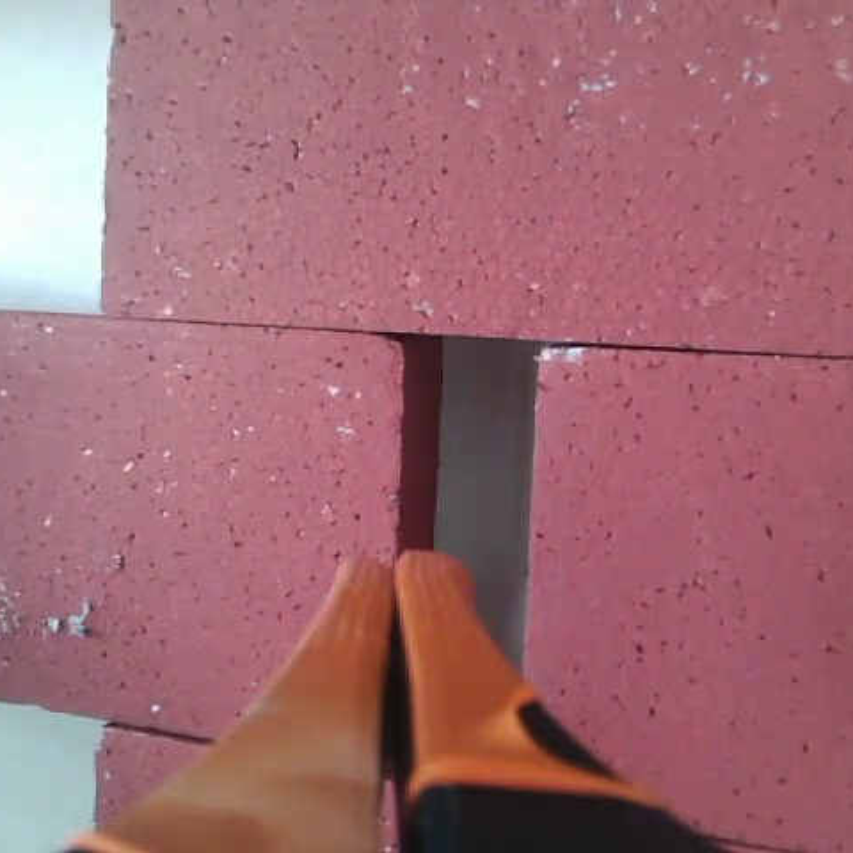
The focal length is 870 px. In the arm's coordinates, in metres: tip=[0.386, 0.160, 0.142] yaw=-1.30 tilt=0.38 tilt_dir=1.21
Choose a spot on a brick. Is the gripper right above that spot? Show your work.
Brick: at (750, 599)
Spot straight below the gripper: (527, 460)
Offset right in the image ≈ 0.055 m
Offset up in the image ≈ -0.030 m
Image right, in the arm's axes = (cos(yaw), sin(yaw)) = (cos(-1.30), sin(-1.30)) = (0.267, -0.964)
Image up, in the arm's axes = (-sin(yaw), cos(yaw)) = (0.964, 0.267)
Move = offset right * image right + offset up * image up = 0.055 * (0.267, -0.964) + (-0.030) * (0.964, 0.267) = (-0.014, -0.061) m
New position = tip + move = (0.386, 0.160) + (-0.014, -0.061) = (0.372, 0.099) m
Distance to move = sqrt((-0.014)^2 + (-0.061)^2) = 0.063 m
Lined up (within 0.02 m)? 0.063 >= 0.02, so no
